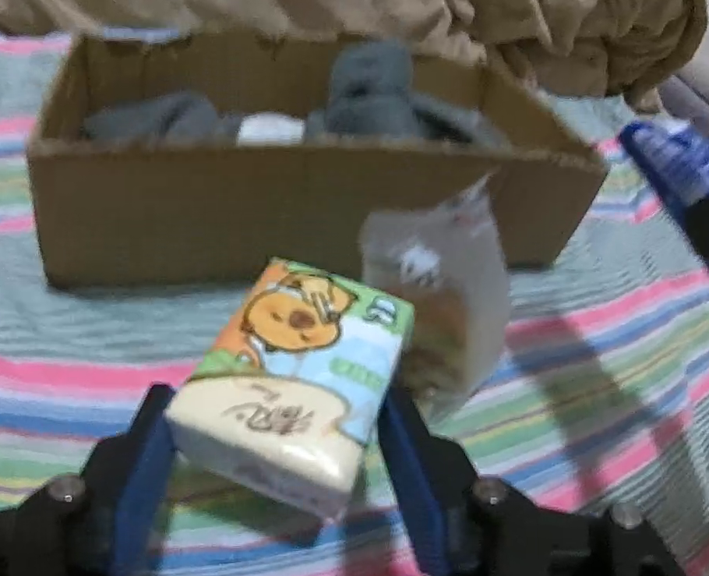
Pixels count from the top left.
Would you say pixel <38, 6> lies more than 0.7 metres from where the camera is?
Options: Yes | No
No

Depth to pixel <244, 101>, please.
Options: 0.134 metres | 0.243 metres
0.243 metres

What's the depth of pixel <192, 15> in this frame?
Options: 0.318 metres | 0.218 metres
0.318 metres

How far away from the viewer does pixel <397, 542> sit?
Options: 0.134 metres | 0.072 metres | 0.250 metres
0.134 metres

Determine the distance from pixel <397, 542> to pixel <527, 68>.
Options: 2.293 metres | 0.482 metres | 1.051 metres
0.482 metres

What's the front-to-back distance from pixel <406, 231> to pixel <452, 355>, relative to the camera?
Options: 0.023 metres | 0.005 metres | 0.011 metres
0.023 metres

